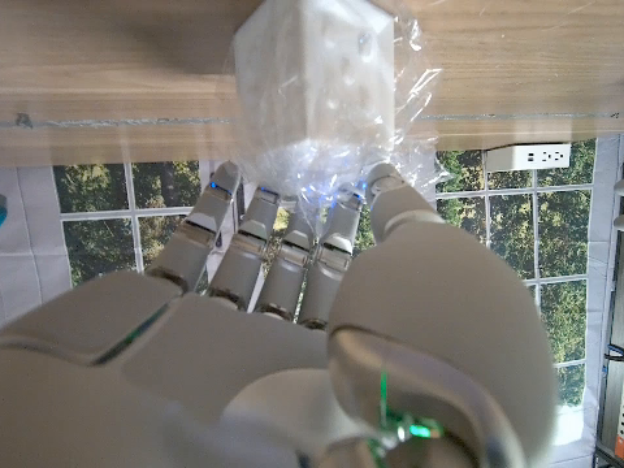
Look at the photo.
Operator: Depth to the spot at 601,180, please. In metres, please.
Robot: 0.673 m
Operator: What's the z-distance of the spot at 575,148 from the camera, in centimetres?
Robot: 65.5 cm
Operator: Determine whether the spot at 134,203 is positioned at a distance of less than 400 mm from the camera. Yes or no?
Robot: no
